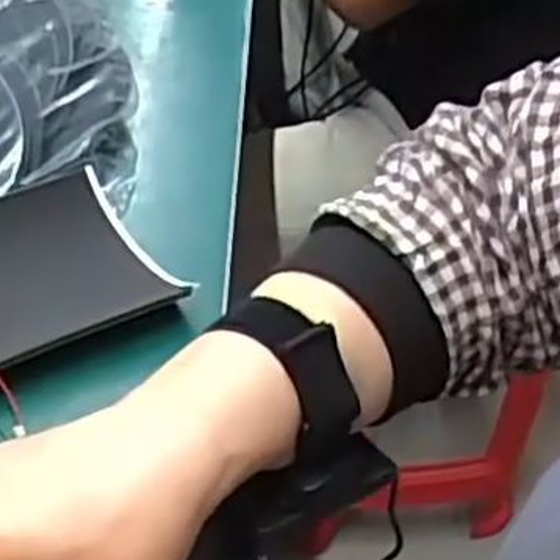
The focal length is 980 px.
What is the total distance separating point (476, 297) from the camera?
1.214 feet

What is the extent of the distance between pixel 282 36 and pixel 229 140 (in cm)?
49.1

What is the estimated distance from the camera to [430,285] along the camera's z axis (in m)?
0.363

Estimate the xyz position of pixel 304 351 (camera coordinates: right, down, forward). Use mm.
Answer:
(8, 25, 340)

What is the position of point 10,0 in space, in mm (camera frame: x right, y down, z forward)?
(-149, -152, 559)

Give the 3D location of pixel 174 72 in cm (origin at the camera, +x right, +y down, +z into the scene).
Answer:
(-7.1, -13.6, 67.4)

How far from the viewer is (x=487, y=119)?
38.5 cm

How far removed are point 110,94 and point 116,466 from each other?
12.23 inches

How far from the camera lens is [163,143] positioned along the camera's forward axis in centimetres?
61.4

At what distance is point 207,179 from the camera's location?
23.37 inches

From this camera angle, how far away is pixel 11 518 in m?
0.301

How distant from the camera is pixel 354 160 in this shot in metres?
0.919

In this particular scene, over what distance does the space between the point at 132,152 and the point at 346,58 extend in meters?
0.472

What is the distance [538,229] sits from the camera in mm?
361

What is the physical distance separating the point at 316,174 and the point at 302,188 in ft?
0.068

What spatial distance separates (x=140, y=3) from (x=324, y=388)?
45.8cm

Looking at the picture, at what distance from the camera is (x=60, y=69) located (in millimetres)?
556
